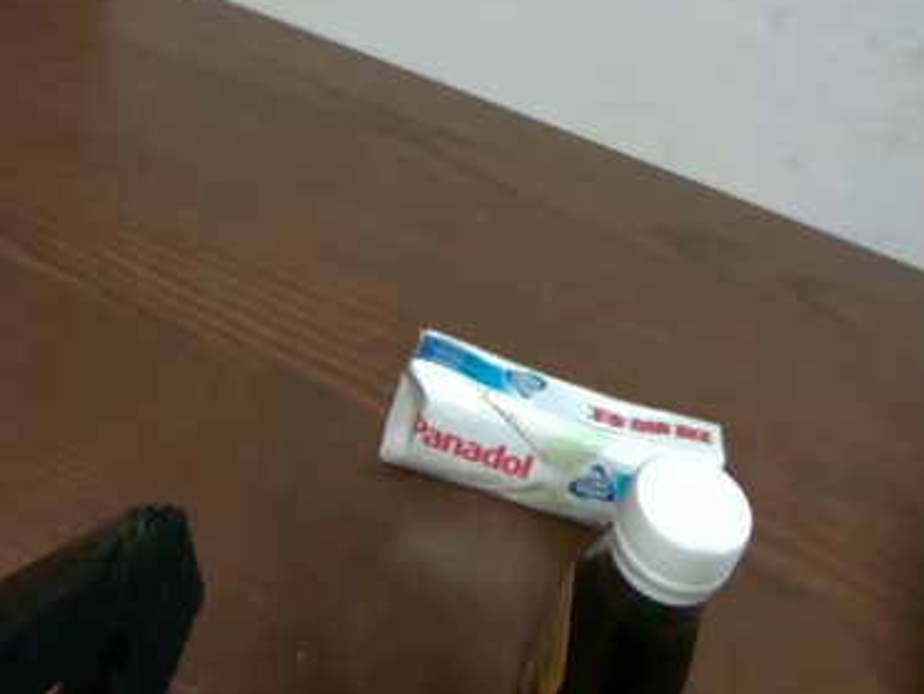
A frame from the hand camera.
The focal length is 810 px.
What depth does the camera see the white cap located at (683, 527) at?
~0.18 meters
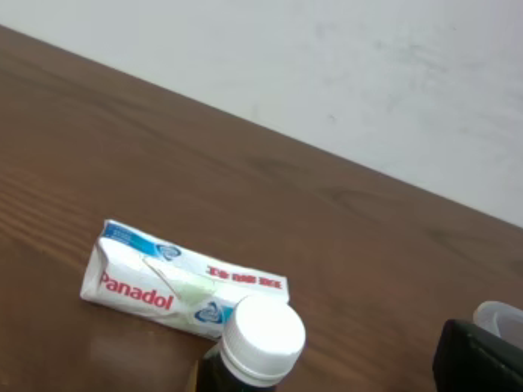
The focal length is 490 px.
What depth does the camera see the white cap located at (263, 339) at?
~0.18 meters
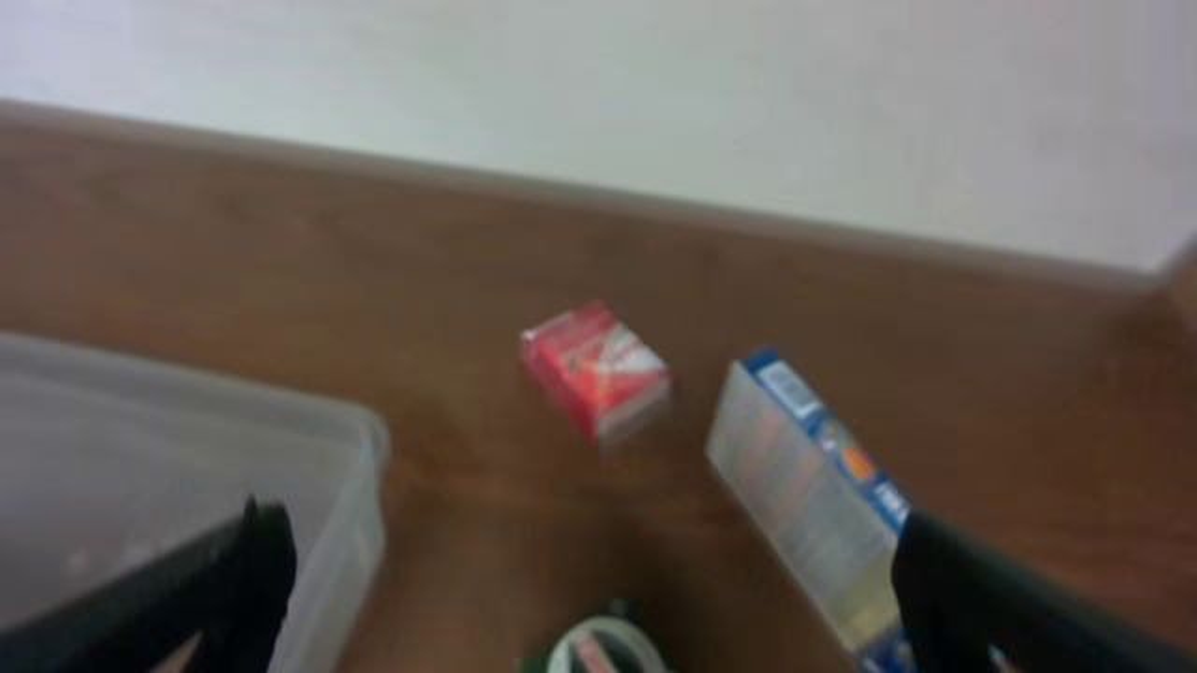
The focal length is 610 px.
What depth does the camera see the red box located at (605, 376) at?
~0.39 meters
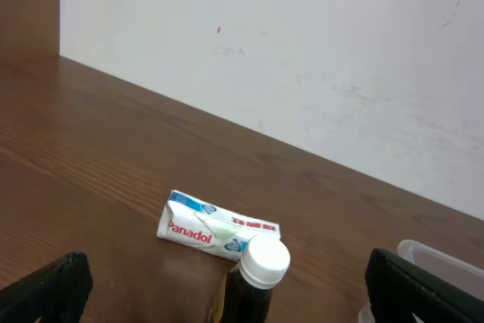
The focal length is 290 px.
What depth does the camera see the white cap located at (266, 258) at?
~0.18 meters
